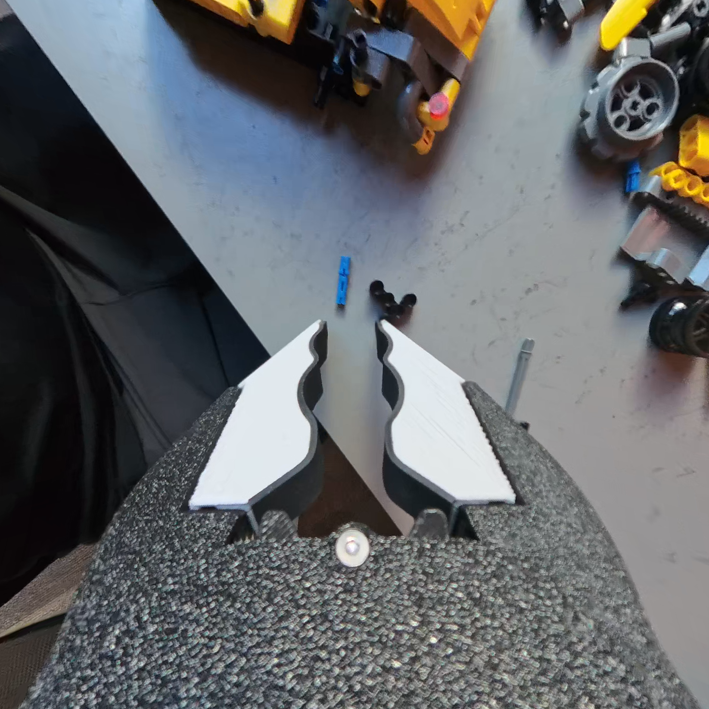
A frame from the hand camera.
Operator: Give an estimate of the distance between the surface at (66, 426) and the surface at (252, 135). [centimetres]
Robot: The distance separating the surface at (66, 426) and the surface at (252, 135) is roughly 24.1 centimeters.
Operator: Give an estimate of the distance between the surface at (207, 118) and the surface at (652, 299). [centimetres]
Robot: The distance separating the surface at (207, 118) and the surface at (652, 299) is roughly 24.1 centimeters.
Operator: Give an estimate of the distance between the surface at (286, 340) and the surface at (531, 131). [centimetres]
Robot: The distance separating the surface at (286, 340) and the surface at (531, 131) is roughly 15.9 centimeters.
